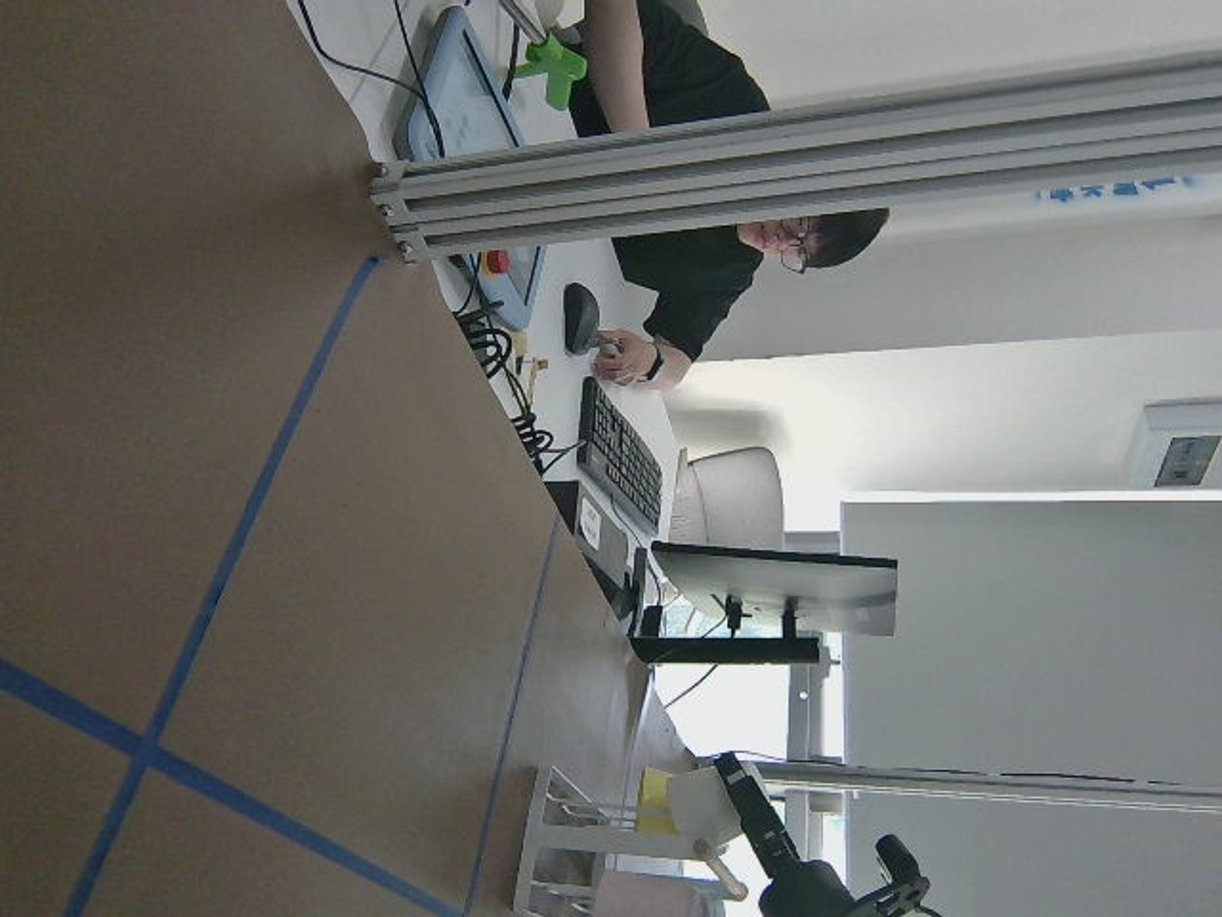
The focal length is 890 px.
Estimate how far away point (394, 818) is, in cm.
61.6
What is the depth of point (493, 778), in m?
0.77
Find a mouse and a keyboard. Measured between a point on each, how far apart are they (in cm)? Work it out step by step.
Mouse: at (579, 300), depth ≈ 128.3 cm
Keyboard: at (617, 459), depth ≈ 145.1 cm
Gap in the image plane ≈ 23.5 cm
Depth gap = 145.1 - 128.3 = 16.8 cm
Total distance = √(gap in the image plane² + depth gap²) = √(23.5² + 16.8²) = 28.9 cm
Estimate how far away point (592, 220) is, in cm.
59.4
